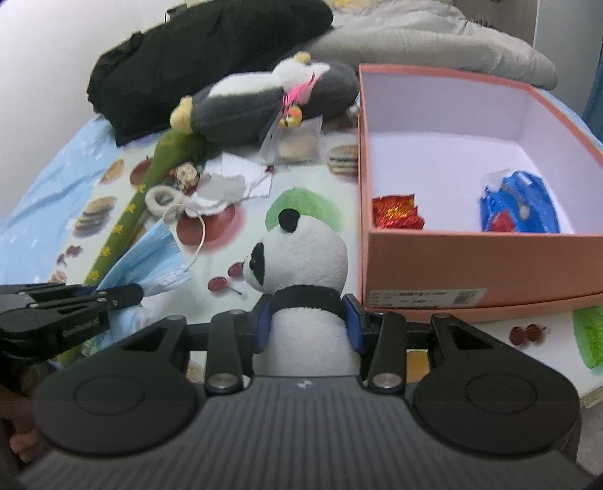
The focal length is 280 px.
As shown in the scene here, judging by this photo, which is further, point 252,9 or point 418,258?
point 252,9

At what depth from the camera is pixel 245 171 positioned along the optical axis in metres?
0.395

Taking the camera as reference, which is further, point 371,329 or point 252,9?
point 252,9

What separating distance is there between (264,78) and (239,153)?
13.6 centimetres

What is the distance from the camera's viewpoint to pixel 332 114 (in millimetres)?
438

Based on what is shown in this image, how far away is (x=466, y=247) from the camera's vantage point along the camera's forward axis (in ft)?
0.473

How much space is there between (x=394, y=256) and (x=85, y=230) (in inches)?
18.94

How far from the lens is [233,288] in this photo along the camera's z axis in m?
0.276

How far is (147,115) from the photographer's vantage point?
0.530m

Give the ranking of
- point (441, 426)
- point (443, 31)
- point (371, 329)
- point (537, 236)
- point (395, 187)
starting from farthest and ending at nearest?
point (443, 31), point (395, 187), point (537, 236), point (371, 329), point (441, 426)

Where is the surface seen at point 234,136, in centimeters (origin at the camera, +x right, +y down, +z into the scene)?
(-11.2, -15.3, 40.9)

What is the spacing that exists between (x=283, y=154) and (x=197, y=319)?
0.257m

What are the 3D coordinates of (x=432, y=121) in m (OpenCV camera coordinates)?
(0.210, -0.188, 0.408)

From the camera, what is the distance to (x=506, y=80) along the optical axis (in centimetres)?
32.1

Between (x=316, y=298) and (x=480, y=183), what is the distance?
1.099 feet

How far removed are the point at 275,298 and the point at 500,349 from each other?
0.095 metres

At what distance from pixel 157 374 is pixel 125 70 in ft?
2.411

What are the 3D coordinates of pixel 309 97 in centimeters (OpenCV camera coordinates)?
(0.5, -21.4, 40.2)

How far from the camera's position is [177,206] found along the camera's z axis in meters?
0.344

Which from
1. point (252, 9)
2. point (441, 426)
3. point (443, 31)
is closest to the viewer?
point (441, 426)

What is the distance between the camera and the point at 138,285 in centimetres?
21.3

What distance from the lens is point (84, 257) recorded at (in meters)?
0.329

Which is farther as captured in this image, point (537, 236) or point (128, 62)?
point (128, 62)
